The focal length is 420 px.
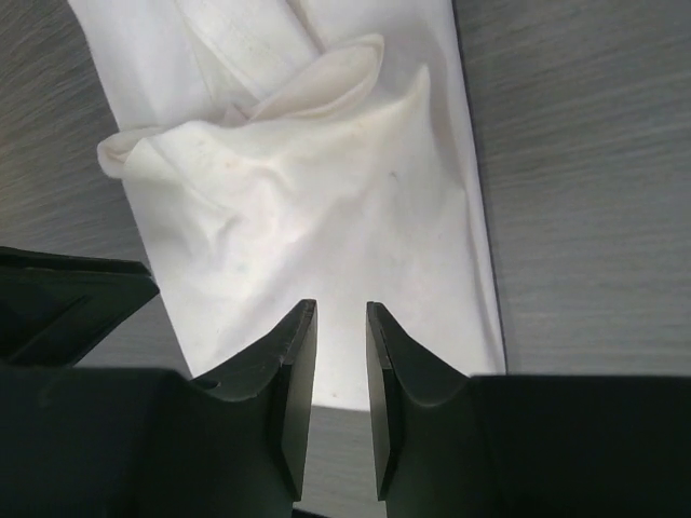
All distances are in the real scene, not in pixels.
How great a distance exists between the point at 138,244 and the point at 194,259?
0.07m

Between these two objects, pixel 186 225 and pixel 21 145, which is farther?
pixel 21 145

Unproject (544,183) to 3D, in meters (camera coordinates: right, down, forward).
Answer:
(0.092, -0.035, 0.197)

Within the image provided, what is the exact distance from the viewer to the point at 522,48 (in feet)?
0.59

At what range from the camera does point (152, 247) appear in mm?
337

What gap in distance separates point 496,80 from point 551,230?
0.07 meters

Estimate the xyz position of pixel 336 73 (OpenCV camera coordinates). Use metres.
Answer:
(-0.005, -0.092, 0.210)

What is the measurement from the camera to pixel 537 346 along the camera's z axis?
0.23 metres

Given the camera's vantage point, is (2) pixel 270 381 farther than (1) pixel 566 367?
No

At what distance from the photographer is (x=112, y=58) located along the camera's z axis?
0.28 m

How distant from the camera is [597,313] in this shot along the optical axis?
0.21 meters

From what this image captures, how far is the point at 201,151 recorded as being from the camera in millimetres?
240

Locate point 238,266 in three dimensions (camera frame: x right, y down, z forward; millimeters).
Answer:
(-76, 5, 296)

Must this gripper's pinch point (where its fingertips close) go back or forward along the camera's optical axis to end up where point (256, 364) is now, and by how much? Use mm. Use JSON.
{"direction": "back", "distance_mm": 63}

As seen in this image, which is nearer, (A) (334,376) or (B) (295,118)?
(B) (295,118)

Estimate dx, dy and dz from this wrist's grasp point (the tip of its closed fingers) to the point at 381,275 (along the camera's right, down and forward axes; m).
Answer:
(0.023, -0.008, 0.100)

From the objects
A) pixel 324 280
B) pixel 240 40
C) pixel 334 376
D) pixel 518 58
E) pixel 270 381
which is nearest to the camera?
pixel 270 381

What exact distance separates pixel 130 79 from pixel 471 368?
28.8 cm

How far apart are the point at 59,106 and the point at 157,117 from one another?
0.11 m

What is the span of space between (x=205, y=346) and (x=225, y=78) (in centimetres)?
20.7

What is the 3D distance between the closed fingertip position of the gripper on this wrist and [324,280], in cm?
11.9

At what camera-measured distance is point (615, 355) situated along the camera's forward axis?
0.694 ft

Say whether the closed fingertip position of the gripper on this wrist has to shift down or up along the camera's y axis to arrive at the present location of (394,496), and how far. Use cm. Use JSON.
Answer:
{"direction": "down", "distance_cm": 2.7}

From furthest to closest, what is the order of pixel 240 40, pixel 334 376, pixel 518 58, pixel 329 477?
pixel 329 477 → pixel 334 376 → pixel 240 40 → pixel 518 58

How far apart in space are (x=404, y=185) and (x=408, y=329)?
0.09 metres

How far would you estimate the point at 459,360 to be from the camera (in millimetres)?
242

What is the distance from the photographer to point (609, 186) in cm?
18.5
